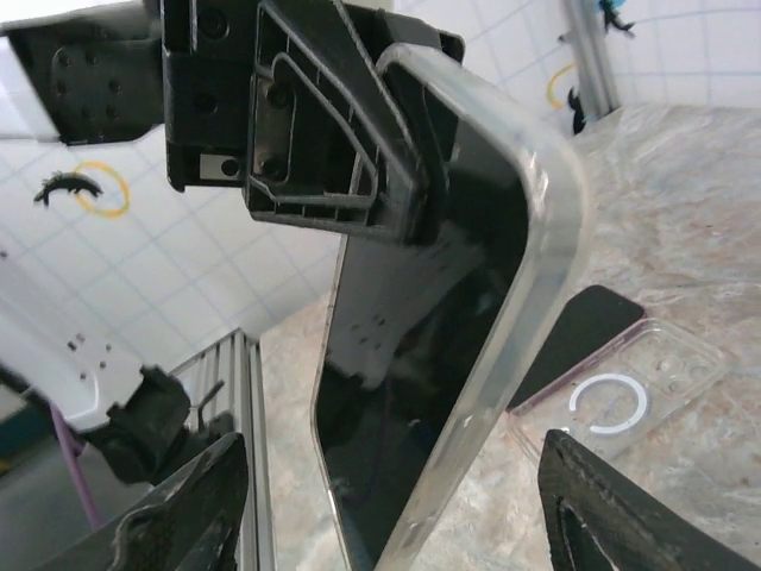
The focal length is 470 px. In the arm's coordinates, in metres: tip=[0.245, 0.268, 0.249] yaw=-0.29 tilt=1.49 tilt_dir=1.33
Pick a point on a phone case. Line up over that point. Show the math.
Phone case: at (561, 211)
Going straight down, the gripper lands at: (413, 479)
Offset right in the image: about 0.045 m
Offset up in the image: about -0.004 m
Image right, in the arm's axes = (cos(yaw), sin(yaw)) = (cos(-0.29), sin(-0.29)) = (0.958, -0.286)
Image up, in the arm's axes = (-sin(yaw), cos(yaw)) = (0.286, 0.958)
Move = offset right * image right + offset up * image up = 0.045 * (0.958, -0.286) + (-0.004) * (0.286, 0.958) = (0.042, -0.017) m
Goal = tip + move = (0.245, 0.268) + (0.042, -0.017) = (0.287, 0.251) m
Length of the move = sqrt(0.042^2 + (-0.017)^2) = 0.045 m
Lined up to begin with (within 0.02 m)? 0.045 >= 0.02, so no
